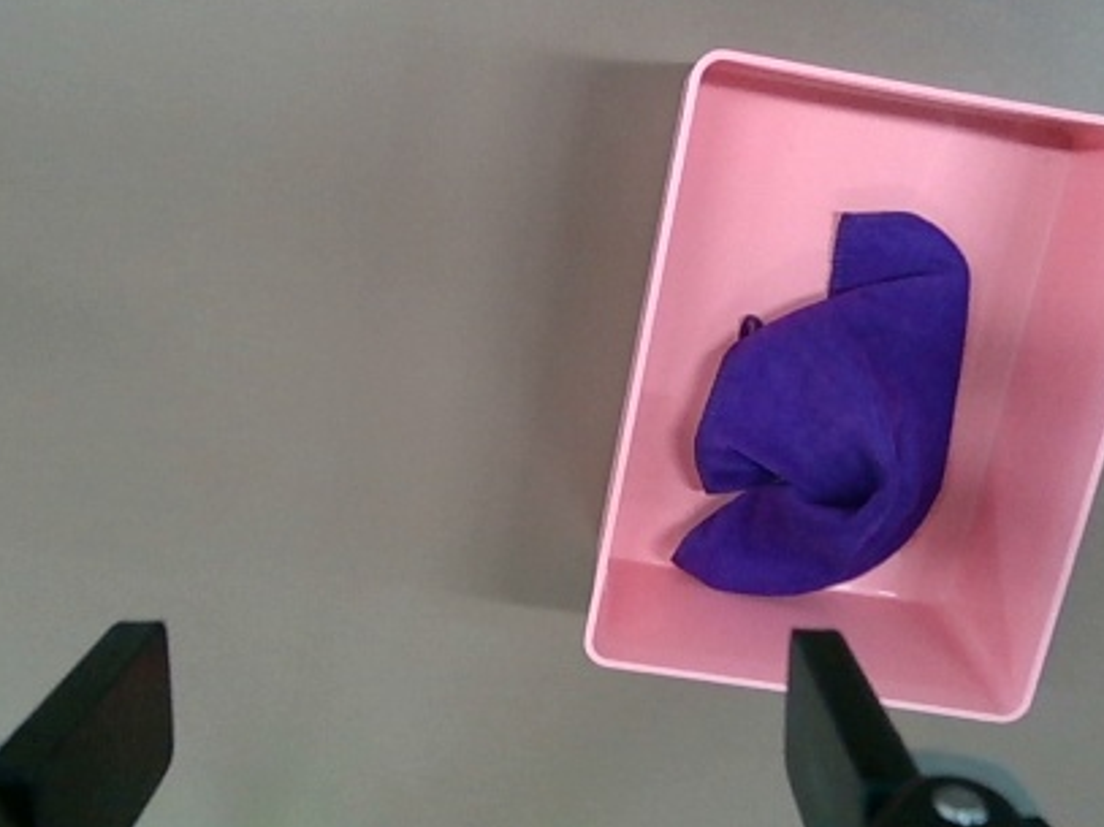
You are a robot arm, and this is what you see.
[INFO] the cloth length estimate (centimeters): 22.5
[INFO] the cloth measured width (centimeters): 13.9
[INFO] spatial distance the pink bin @ (1056, 199) to the cloth @ (834, 399) (centimeters): 17.2
